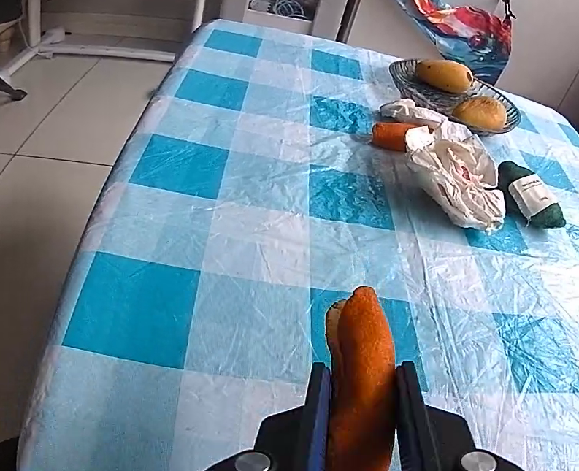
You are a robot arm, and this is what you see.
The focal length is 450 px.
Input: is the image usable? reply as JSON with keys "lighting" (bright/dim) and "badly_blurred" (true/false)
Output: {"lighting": "bright", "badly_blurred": false}
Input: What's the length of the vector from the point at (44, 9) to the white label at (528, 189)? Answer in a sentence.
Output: I'd say 168.4 cm.
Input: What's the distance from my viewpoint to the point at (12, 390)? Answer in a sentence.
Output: The camera is 54.8 cm from the point at (12, 390).
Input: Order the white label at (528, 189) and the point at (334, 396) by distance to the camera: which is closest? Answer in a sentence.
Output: The point at (334, 396) is in front.
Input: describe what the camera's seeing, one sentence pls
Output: A black gripper holds an orange, carrot-like object over a table with a blue and white checked cover, with a basket of yellowish fruit-like items, crumpled white material and a dark green wrapped item toward the far end.
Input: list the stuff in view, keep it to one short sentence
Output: A gripper, an orange carrot-like object, a checked tablecloth, a basket with two yellowish items, crumpled white material, another orange piece, a dark green item with a label, and a colorful bag.
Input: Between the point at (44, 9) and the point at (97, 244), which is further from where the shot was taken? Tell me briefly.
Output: The point at (44, 9), I'd say.
